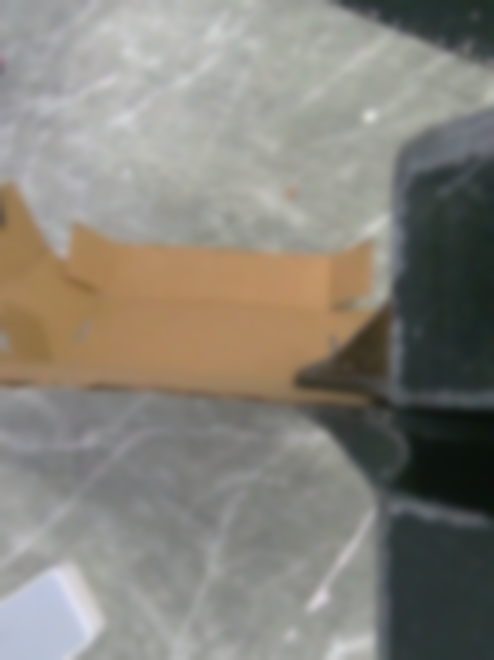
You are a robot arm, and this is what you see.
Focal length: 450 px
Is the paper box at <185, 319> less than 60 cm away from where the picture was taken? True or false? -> True
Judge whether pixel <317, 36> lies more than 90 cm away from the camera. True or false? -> False
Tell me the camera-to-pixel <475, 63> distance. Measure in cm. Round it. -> 36 cm
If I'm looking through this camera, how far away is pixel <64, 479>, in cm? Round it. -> 39 cm
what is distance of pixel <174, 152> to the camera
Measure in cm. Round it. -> 41 cm
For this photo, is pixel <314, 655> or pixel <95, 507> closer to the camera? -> Pixel <314, 655>
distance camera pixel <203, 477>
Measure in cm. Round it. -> 36 cm
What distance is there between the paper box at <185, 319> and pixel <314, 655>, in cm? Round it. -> 27 cm
